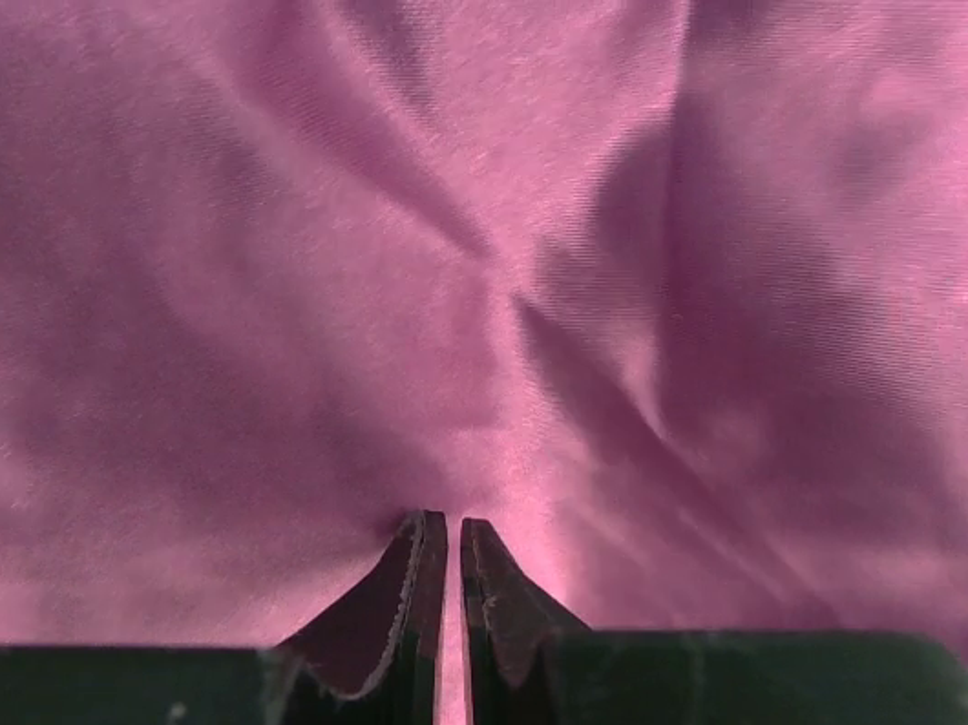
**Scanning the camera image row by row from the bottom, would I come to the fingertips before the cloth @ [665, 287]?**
Yes.

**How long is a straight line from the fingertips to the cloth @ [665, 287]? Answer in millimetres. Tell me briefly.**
66 millimeters.

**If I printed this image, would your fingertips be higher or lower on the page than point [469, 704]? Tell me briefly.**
In the image, the fingertips appear higher than point [469, 704].

